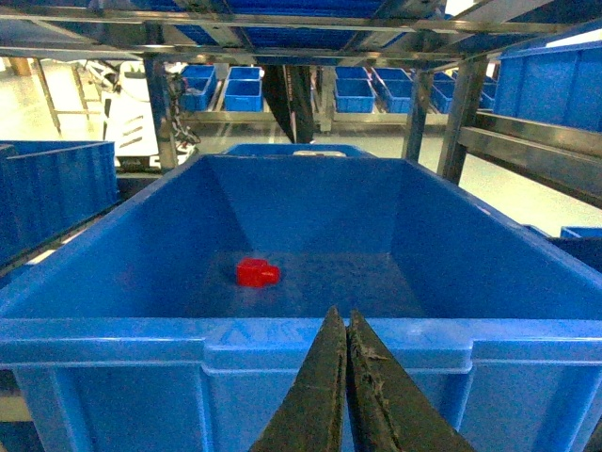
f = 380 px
The point at column 308, row 370 and the red block at pixel column 257, row 272 sit about 484 millimetres from each other.
Looking through the camera, the point at column 219, row 381 is about 182 millimetres away.
The nearer to the camera, of the point at column 530, row 117 and the red block at pixel column 257, row 272, is the red block at pixel column 257, row 272.
Of the two, the point at column 14, row 243 and the point at column 145, row 411, the one nearest the camera is the point at column 145, row 411.
In this image, the depth of the point at column 67, row 301 is roughly 233 millimetres.
A string stretched from the point at column 168, row 377 to the point at column 145, row 411 would measure 31 millimetres.
Of the point at column 308, row 370 and the point at column 168, row 377, the more remote from the camera is the point at column 168, row 377.
The estimated distance from the point at column 14, row 243 to the point at column 67, row 301 is 542 millimetres.
